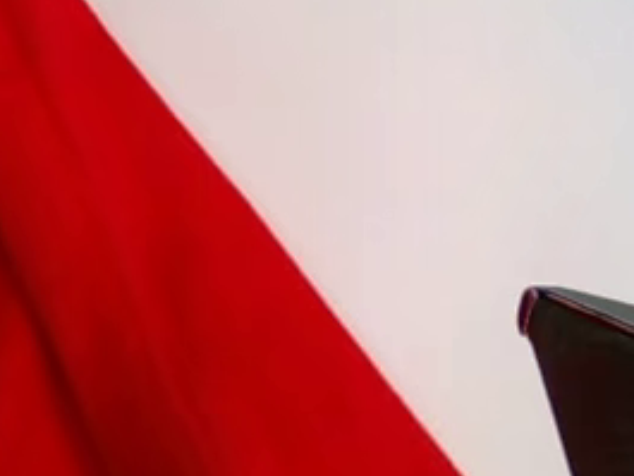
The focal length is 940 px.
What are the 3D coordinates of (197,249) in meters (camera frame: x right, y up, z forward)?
(-0.023, -0.002, 0.176)

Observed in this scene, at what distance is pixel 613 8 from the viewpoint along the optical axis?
0.979 feet

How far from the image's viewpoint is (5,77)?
0.177 meters

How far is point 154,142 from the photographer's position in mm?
188

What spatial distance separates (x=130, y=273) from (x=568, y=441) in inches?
3.38

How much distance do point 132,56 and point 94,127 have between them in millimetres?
30

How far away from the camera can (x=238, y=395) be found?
161mm

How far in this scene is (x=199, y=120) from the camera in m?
0.201

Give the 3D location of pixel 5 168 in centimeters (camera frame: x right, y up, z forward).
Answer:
(-5.7, 1.3, 16.5)

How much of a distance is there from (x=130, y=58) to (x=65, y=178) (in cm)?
4.3

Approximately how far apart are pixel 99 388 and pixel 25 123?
55 millimetres

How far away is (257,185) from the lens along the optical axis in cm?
19.6

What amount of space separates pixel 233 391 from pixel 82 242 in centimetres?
3.7

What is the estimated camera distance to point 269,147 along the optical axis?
0.204m

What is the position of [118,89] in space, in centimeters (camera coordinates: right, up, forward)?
(-4.1, 3.1, 19.2)

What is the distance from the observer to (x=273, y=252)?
0.183 metres

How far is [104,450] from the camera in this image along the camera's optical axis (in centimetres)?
14.6
